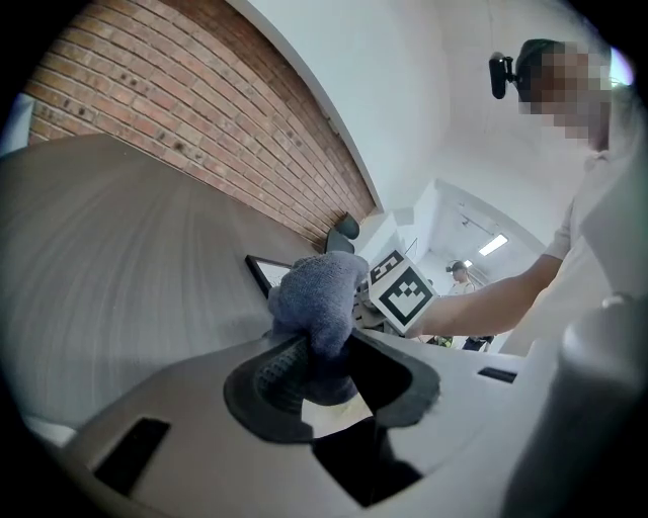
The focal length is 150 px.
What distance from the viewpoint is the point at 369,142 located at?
825 millimetres

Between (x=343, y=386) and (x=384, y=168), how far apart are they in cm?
133.2

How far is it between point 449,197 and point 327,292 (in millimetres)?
3807

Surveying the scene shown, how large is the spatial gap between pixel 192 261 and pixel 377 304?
0.880 feet

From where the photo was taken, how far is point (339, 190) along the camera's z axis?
3.690ft

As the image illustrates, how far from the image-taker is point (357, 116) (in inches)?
26.21

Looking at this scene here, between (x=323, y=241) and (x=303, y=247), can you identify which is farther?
(x=323, y=241)

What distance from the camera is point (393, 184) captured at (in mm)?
1275

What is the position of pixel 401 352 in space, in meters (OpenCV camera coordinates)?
(0.036, 0.046, 0.062)

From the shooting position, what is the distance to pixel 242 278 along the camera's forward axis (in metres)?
0.26

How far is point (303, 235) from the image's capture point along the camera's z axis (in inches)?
45.85

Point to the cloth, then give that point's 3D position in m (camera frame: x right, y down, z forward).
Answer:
(316, 298), at (-0.006, 0.025, 0.089)

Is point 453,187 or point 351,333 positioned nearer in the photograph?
point 351,333

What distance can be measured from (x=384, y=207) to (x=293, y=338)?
5.147 feet

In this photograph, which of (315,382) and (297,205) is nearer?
(315,382)

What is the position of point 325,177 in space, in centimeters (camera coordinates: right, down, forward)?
(-0.9, -53.7, 96.8)

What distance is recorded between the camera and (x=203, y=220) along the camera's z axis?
0.31 meters

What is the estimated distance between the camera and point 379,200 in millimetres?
1333
